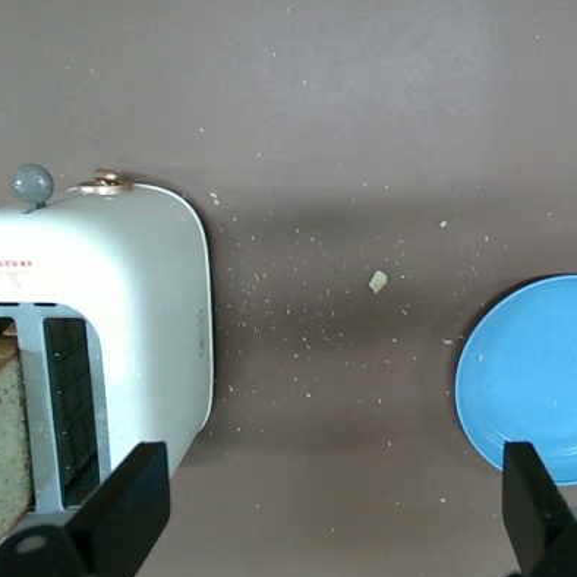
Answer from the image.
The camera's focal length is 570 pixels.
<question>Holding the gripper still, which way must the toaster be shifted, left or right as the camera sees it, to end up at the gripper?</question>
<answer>right</answer>
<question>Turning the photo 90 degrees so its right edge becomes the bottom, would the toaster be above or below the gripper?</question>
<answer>above</answer>
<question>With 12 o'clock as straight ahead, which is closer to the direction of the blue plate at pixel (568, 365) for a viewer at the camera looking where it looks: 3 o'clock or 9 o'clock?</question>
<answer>3 o'clock</answer>
